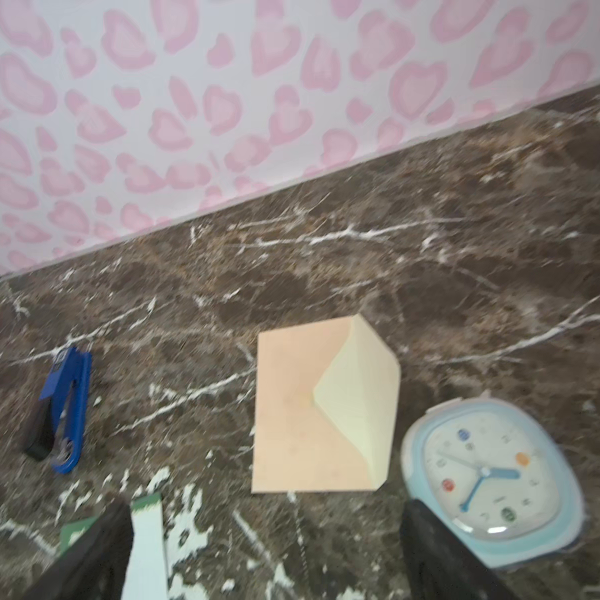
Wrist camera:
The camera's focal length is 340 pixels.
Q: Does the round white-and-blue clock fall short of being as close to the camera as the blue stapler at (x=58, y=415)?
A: No
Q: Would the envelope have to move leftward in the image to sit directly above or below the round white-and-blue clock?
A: No
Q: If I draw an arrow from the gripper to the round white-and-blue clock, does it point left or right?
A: Right
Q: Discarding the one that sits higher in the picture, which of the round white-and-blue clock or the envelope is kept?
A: The round white-and-blue clock
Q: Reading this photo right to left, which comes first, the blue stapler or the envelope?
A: The envelope
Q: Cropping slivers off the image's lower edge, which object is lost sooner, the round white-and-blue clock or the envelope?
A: The round white-and-blue clock
